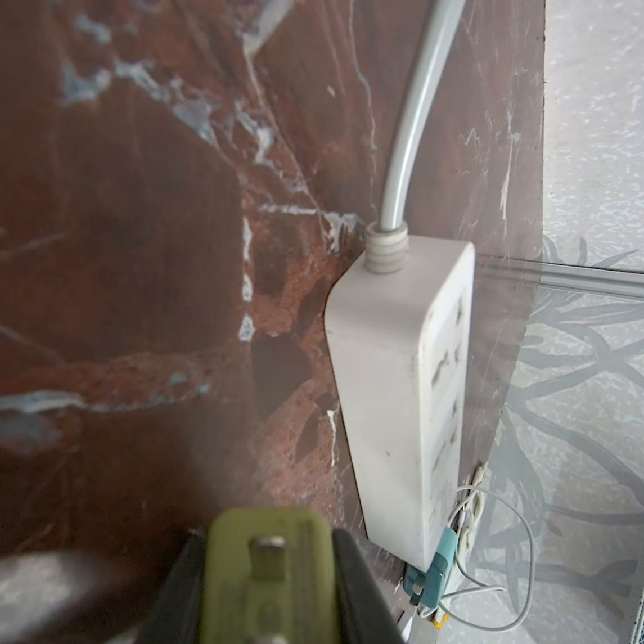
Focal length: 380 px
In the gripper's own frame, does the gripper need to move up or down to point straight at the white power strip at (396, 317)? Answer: Up.
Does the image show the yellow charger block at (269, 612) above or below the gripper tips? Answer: Below.
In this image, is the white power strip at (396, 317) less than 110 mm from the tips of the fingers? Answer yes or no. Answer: Yes.
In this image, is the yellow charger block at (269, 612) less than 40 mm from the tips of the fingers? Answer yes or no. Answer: Yes.
